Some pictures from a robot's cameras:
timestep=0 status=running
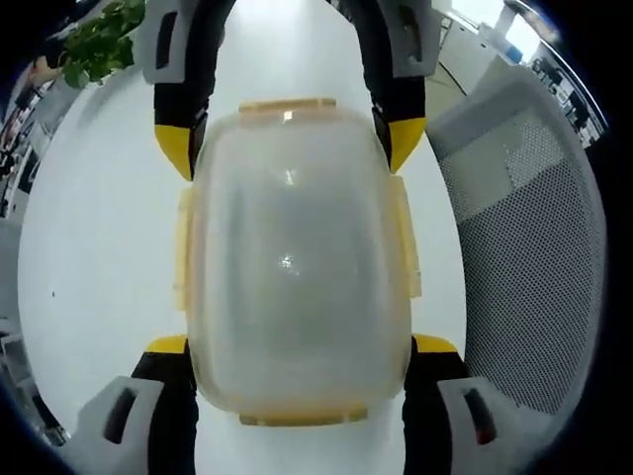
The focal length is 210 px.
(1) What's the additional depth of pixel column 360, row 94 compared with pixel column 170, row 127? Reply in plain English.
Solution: I'd say 14 centimeters.
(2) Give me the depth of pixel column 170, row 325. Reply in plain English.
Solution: Looks like 15 centimeters.
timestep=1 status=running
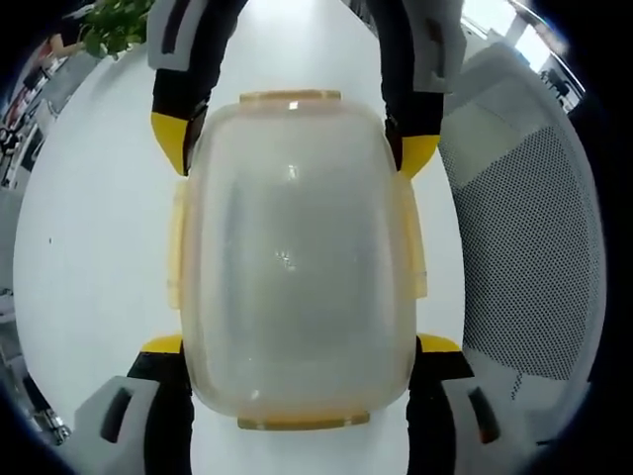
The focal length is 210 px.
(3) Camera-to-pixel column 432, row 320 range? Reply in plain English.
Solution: 15 centimeters, roughly.
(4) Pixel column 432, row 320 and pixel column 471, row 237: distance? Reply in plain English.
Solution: approx 13 centimeters
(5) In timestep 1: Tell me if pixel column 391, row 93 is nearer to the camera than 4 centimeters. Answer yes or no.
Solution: no
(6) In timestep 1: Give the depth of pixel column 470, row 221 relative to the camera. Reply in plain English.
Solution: Approximately 21 centimeters.
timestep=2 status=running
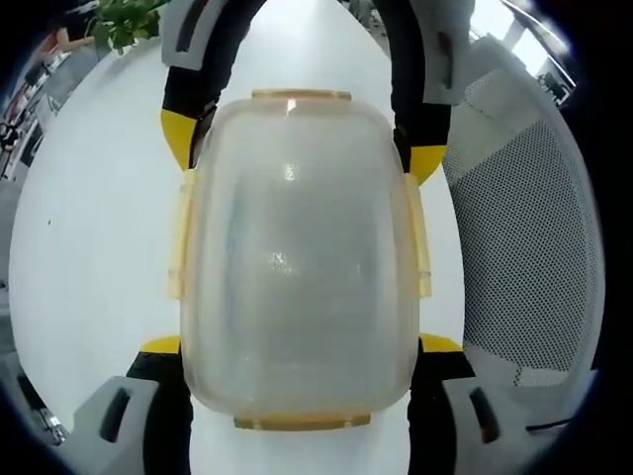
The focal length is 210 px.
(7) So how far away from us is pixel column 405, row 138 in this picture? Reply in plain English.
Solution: Roughly 9 centimeters from the viewpoint.
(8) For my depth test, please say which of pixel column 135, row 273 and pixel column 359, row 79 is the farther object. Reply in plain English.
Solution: Pixel column 359, row 79, I'd say.
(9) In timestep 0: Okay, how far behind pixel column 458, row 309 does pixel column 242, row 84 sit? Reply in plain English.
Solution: Approximately 6 centimeters.
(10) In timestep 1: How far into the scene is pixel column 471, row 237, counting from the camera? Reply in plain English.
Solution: It's about 21 centimeters away.
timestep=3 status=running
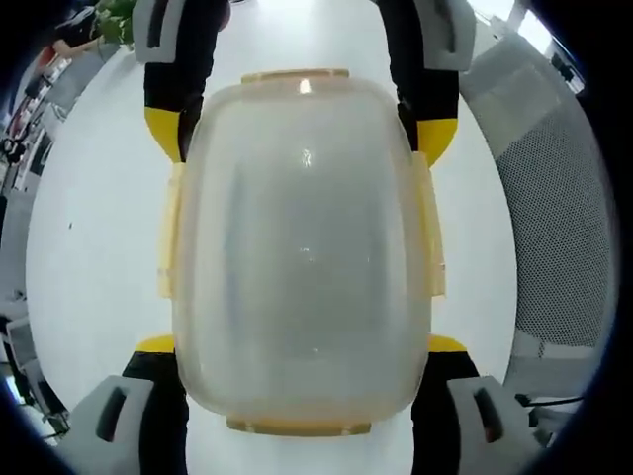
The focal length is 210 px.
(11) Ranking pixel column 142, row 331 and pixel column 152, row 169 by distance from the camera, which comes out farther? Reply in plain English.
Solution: Farther: pixel column 152, row 169
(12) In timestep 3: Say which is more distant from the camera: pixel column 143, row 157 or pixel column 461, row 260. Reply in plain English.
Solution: The more distant is pixel column 143, row 157.
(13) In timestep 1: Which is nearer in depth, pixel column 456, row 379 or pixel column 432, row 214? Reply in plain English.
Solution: Pixel column 456, row 379 is in front.
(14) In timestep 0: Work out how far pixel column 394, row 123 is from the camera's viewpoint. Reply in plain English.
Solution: Roughly 9 centimeters.
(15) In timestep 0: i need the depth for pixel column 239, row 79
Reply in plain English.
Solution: It's 22 centimeters away.
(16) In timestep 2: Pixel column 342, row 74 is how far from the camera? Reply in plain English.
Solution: 22 centimeters or so.
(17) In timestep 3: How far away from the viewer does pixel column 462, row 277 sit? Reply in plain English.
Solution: Approximately 14 centimeters.
